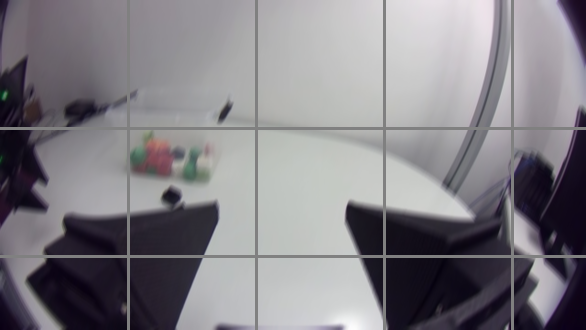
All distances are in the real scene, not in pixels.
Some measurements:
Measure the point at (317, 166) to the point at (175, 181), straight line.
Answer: about 378 millimetres
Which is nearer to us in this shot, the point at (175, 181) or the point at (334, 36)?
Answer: the point at (175, 181)
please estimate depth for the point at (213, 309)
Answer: about 224 millimetres
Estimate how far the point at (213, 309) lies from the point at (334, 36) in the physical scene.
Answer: about 753 millimetres
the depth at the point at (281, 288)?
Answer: about 273 millimetres
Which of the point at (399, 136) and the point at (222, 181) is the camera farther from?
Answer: the point at (399, 136)
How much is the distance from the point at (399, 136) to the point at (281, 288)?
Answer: about 707 millimetres
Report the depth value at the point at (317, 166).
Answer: about 579 millimetres
